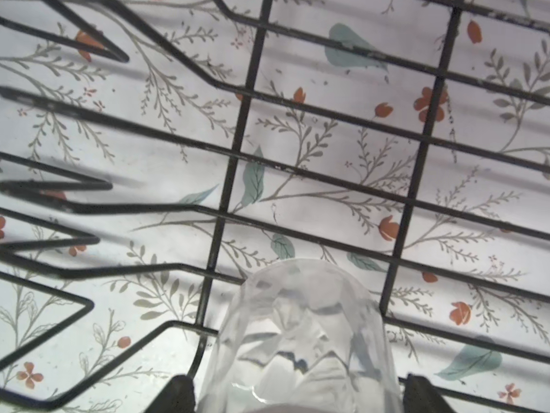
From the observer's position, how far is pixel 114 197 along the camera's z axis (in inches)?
6.95

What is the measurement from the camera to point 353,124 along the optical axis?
15.9 centimetres

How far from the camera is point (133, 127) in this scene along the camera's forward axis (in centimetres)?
17.2

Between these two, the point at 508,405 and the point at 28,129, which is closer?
the point at 508,405

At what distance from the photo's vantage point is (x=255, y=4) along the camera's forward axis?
0.160 meters

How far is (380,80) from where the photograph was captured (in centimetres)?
15.6

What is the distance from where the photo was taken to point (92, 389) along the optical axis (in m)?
0.189

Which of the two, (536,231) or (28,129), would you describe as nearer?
(536,231)

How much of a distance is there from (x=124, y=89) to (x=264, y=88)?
71 millimetres

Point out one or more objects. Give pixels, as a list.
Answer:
- clear glass (299,329)

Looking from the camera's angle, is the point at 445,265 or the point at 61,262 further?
the point at 61,262

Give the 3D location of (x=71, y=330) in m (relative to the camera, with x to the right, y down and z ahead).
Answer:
(-0.110, 0.063, 0.187)

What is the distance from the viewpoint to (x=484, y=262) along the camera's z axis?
0.158m

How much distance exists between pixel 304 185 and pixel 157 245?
8.3cm

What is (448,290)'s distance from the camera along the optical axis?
0.162 m

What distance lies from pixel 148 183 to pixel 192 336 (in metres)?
0.079

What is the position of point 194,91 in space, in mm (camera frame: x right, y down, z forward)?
(-39, -54, 167)

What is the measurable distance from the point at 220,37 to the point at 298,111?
0.051 metres
